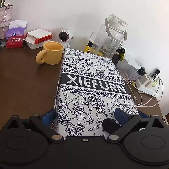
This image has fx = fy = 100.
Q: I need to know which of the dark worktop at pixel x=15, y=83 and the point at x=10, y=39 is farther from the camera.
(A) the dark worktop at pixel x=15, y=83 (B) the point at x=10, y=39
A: B
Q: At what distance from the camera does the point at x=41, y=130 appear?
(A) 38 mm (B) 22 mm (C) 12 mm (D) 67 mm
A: D
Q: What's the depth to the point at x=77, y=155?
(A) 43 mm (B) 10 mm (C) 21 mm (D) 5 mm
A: A
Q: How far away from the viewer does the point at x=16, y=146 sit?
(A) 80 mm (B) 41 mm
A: B
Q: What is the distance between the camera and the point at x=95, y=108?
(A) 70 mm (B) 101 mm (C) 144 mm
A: C
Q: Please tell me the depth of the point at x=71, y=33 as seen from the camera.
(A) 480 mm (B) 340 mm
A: A
